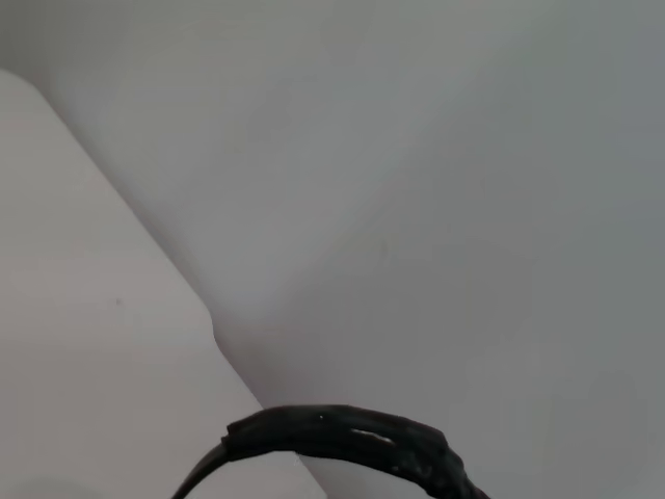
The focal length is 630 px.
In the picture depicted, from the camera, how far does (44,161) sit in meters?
0.60

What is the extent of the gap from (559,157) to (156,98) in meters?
0.41

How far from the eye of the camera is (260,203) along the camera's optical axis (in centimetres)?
57.4

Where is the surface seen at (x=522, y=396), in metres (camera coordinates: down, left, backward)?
(0.101, -0.127, -0.441)

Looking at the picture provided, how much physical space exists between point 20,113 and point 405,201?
42.4 centimetres

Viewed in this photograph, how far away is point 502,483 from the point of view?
0.44 meters

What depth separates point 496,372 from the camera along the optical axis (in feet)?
1.48

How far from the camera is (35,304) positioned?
0.42 meters

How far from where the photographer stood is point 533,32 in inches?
18.28

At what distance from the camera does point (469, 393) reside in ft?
1.51

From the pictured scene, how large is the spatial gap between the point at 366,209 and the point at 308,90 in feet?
0.41

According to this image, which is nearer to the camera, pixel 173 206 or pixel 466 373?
pixel 466 373

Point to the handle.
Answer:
(353, 437)

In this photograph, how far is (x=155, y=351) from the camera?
1.530 feet

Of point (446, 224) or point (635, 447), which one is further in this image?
point (446, 224)

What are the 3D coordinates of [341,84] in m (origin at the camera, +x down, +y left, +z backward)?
(-0.144, -0.001, -0.544)

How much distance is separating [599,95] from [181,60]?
1.332ft

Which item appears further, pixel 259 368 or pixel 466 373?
pixel 259 368
